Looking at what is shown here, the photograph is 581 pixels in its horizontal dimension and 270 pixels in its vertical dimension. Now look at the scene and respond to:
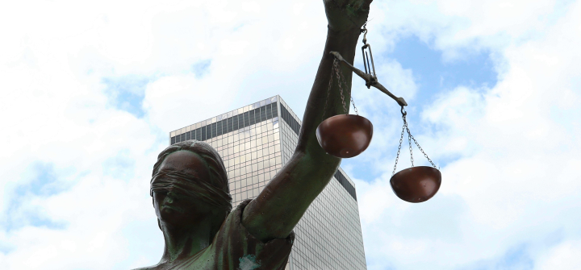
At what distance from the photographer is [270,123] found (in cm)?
6838

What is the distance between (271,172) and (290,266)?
11248 millimetres

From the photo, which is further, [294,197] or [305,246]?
[305,246]

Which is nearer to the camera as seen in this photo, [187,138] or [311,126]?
[311,126]

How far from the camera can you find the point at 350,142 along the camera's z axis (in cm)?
298

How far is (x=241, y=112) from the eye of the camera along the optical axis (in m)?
72.1

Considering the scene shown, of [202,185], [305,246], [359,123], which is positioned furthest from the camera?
[305,246]

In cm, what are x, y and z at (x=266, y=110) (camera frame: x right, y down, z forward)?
(-287, -301, 6988)

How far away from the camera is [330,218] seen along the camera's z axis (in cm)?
7631

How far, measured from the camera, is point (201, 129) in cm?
7262

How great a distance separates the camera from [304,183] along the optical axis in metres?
3.14

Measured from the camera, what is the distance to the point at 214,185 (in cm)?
368

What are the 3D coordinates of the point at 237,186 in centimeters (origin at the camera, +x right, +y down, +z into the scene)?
(-608, 594, 6669)

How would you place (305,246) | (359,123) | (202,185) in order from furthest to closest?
1. (305,246)
2. (202,185)
3. (359,123)

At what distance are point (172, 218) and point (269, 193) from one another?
2.40 feet

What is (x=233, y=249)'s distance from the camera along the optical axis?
3219 millimetres

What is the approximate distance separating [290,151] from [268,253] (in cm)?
6558

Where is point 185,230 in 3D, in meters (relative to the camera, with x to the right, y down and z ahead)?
(-0.67, 0.60, 3.68)

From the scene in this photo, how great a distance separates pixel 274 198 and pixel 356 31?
3.28ft

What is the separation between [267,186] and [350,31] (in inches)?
38.1

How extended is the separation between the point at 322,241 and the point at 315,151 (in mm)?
69604

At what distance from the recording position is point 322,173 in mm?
3166

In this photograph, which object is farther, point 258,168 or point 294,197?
point 258,168
